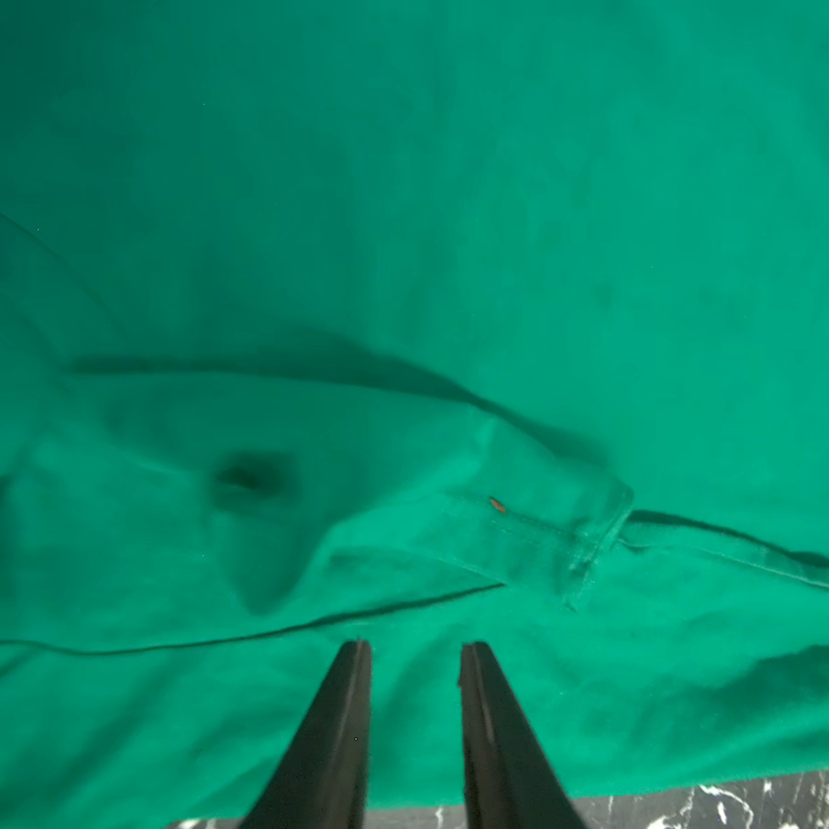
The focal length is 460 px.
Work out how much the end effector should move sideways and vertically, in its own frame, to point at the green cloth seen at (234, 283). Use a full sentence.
Aligning the claw with the green cloth seen at (234, 283) in the gripper frame takes 6 centimeters to the left and 6 centimeters up.

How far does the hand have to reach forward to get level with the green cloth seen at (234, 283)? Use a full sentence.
Along where the gripper points, the separation between its tips and the green cloth seen at (234, 283) is 8 centimeters.

